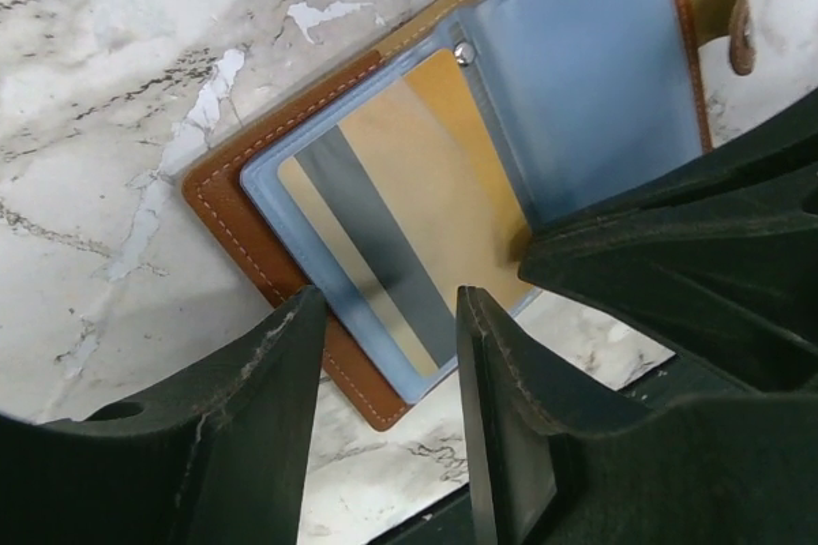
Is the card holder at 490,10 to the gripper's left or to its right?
Right.
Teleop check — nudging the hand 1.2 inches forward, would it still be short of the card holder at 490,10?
Yes.
